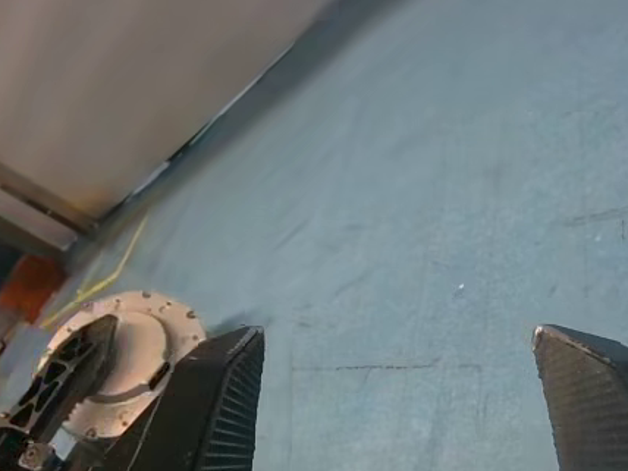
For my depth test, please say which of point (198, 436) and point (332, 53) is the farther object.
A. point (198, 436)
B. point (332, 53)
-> B.
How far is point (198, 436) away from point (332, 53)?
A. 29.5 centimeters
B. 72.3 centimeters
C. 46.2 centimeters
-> C.
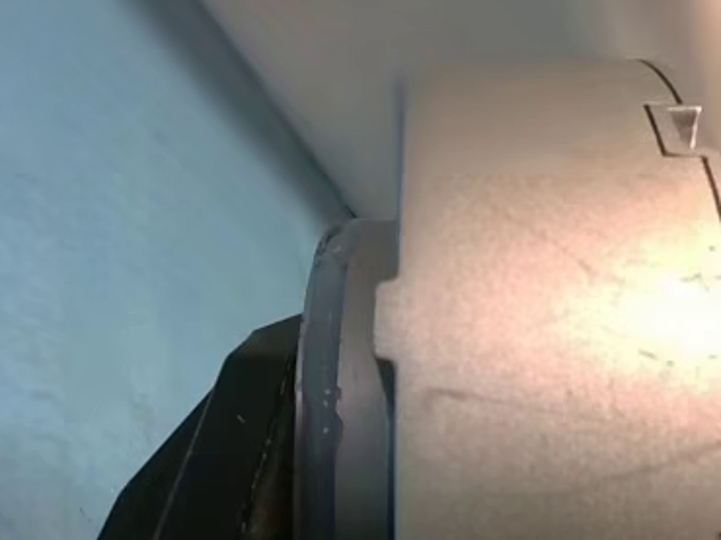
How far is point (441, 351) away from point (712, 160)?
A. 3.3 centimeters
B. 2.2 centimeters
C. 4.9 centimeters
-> A.
